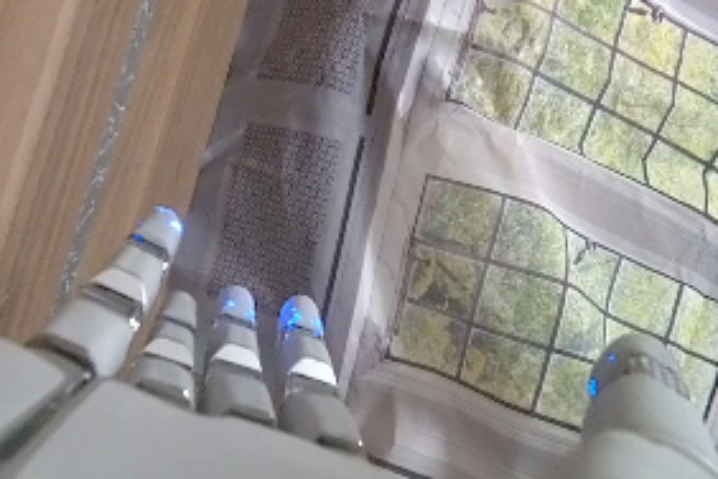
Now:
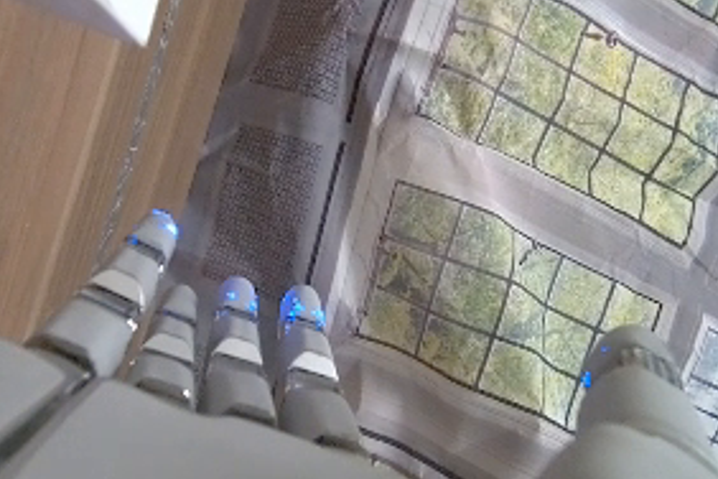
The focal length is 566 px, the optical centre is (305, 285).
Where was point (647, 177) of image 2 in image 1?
[708, 165]
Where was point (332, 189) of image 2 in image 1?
[353, 190]
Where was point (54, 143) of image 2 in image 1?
out of view
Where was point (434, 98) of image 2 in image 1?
[465, 81]
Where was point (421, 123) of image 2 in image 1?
[452, 109]
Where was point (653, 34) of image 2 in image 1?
[701, 8]
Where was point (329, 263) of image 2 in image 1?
[352, 275]
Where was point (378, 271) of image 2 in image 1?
[409, 281]
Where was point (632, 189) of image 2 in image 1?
[692, 180]
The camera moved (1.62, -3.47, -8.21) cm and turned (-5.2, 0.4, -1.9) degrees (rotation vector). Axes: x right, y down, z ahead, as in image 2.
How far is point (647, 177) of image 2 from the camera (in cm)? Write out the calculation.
In image 1: (708, 165)
Lens distortion: small, but non-square pixels can throw off triangulation
Estimated depth ~ 62.4 cm
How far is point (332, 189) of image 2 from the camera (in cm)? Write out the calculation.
In image 1: (353, 190)
Lens distortion: small, but non-square pixels can throw off triangulation
Estimated depth ~ 60.4 cm
